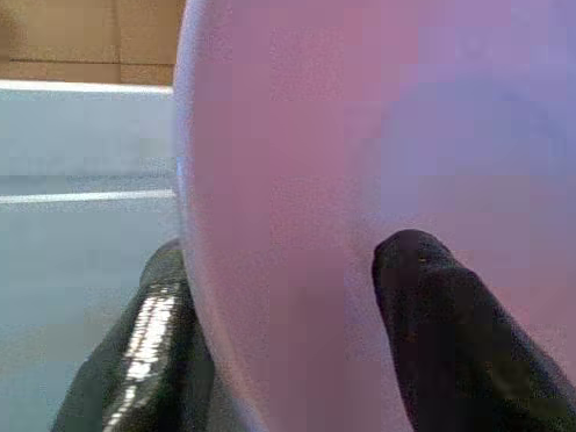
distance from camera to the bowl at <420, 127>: 123 millimeters
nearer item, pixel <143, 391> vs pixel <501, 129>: Pixel <143, 391>
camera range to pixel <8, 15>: 912 millimeters
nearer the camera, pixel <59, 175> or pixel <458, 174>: Pixel <59, 175>
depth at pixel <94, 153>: 109 millimeters
